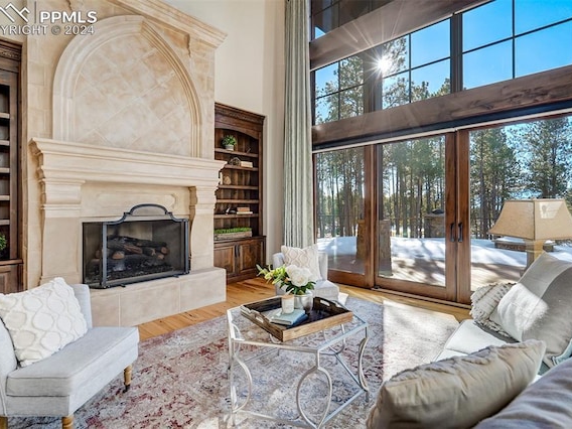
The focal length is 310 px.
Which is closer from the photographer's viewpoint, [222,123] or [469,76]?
[469,76]

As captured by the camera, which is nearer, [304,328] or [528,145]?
[304,328]

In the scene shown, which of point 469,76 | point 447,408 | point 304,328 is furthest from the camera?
point 469,76

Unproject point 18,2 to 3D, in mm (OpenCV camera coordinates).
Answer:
(-2619, -2080, 3097)

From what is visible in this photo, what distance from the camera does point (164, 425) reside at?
1802 mm

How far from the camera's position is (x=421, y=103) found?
3.94m

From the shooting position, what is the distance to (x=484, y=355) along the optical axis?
833mm

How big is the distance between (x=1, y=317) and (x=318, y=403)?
1857mm

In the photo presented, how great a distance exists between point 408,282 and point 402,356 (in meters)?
1.87

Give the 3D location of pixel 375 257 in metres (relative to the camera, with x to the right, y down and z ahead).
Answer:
(1.33, 0.64, 4.58)

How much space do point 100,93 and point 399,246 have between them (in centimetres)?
415

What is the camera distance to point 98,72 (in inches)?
135

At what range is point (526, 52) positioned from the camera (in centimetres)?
327

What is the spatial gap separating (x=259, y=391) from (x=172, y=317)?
5.97ft

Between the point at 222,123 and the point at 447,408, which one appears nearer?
the point at 447,408

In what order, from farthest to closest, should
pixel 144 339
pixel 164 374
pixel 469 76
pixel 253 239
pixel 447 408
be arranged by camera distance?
pixel 253 239, pixel 469 76, pixel 144 339, pixel 164 374, pixel 447 408

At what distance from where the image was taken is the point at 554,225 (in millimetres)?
2272

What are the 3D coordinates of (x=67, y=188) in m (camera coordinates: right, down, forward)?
(-2.16, -0.26, 3.12)

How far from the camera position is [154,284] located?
3.53m

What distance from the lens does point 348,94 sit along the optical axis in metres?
4.83

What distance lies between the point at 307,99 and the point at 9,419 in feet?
16.0

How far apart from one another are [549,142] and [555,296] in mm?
2392

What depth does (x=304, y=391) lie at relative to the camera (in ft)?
6.84
